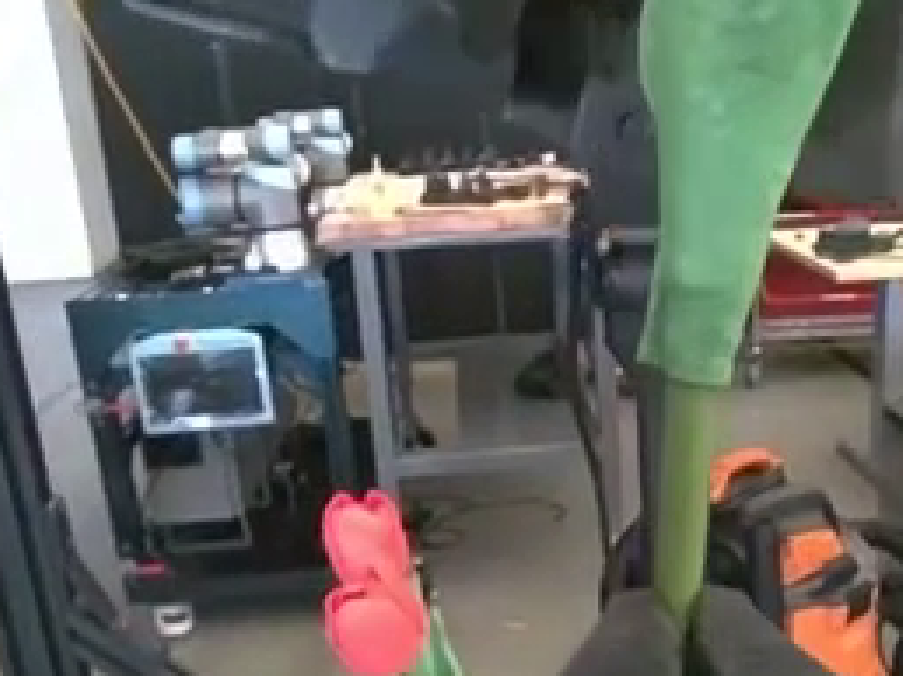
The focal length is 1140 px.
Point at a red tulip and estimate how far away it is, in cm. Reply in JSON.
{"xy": [372, 611], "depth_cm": 44.3}
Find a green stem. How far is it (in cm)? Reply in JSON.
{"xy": [691, 401], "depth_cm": 10.3}
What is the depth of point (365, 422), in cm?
293.4
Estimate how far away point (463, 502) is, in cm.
335.8
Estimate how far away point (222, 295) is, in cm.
248.6
